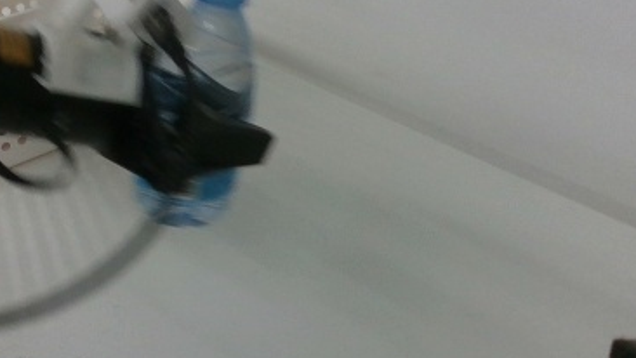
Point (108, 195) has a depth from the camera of 68.4 cm.
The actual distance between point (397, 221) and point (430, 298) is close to 9.0 cm.
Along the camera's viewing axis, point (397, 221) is 66.6 cm out.
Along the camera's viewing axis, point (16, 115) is 38.8 cm out.
